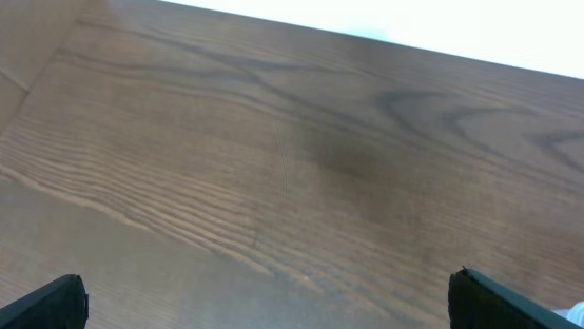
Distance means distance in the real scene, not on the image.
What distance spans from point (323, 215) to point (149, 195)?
0.22m

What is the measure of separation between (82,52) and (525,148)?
64.8cm

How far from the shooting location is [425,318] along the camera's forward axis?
1.182ft

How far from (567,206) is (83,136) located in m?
0.62

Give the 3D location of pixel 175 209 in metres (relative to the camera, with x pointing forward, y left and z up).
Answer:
(0.424, 0.147, -0.056)

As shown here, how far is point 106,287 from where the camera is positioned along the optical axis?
1.289ft

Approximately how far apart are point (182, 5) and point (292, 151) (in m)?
0.32

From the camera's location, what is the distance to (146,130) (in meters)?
0.47

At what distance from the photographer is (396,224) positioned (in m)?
0.40

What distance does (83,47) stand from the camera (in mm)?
536

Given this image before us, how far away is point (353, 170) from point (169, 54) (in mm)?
330

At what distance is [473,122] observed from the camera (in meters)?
0.44

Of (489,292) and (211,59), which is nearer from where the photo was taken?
(489,292)

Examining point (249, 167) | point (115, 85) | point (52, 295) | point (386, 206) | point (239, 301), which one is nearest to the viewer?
point (52, 295)

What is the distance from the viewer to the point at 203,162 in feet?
1.46

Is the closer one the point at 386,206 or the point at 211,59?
the point at 386,206

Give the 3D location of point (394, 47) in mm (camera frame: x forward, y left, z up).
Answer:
(492, -145, 165)

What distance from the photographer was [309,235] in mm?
401

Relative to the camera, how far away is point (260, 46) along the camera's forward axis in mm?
511

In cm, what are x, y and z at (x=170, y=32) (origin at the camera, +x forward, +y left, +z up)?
(53.4, 19.3, 20.9)

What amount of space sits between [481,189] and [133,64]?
0.51 metres

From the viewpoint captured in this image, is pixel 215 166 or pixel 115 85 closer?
pixel 215 166

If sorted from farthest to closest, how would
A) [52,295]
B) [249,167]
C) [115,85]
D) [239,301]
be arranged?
[115,85] → [249,167] → [239,301] → [52,295]
